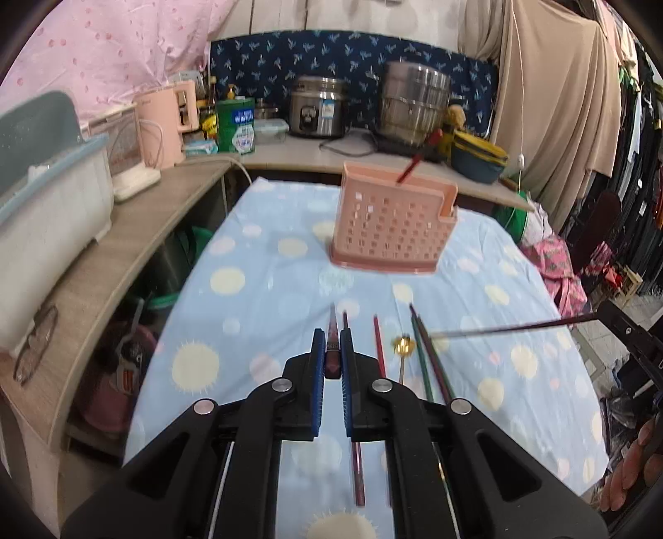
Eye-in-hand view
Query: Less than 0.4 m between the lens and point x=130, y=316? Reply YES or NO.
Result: NO
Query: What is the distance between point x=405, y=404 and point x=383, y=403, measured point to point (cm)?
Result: around 0.8 cm
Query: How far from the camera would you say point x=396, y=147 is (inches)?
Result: around 33.2 in
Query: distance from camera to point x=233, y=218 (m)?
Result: around 0.463 m
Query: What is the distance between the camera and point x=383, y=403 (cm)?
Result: around 7.0 cm
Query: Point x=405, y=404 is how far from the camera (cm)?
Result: around 6.5 cm
